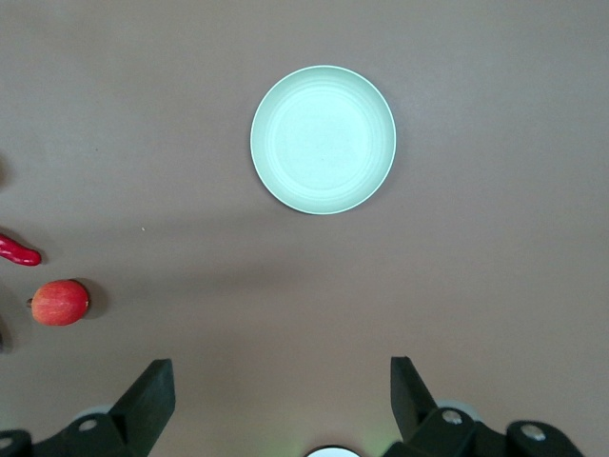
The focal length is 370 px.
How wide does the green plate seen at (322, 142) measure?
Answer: 8.9 inches
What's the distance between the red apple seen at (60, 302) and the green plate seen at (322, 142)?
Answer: 19.7 inches
